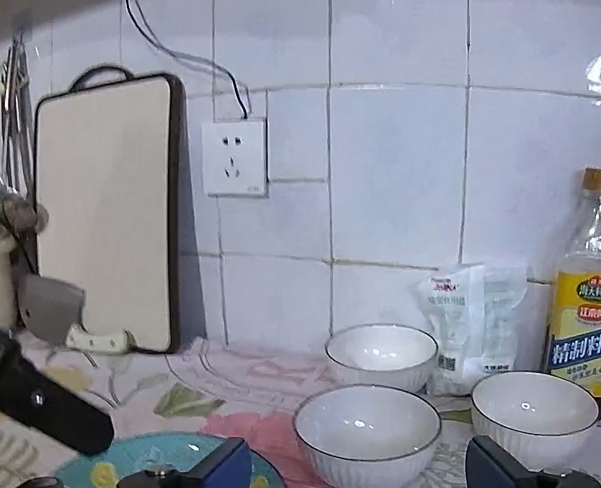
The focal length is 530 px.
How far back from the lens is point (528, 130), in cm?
51 cm

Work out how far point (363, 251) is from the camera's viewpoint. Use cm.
62 cm

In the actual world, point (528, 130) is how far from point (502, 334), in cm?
22 cm

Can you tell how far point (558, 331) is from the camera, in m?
0.49 m

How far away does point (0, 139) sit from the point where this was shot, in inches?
32 in

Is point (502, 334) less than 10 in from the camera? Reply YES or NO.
NO

